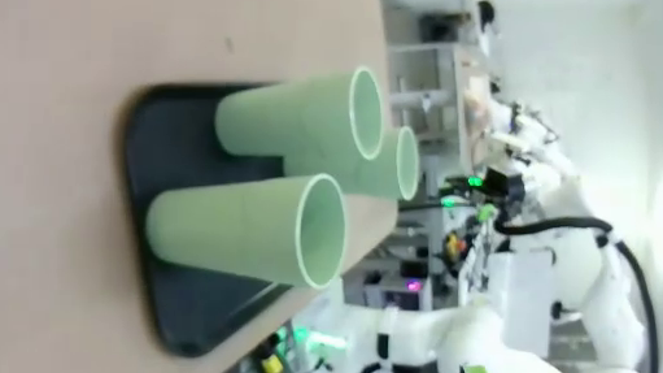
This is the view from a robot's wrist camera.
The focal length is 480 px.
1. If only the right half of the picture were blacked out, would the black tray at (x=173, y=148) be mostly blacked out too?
no
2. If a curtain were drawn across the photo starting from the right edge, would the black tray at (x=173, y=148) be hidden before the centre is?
no
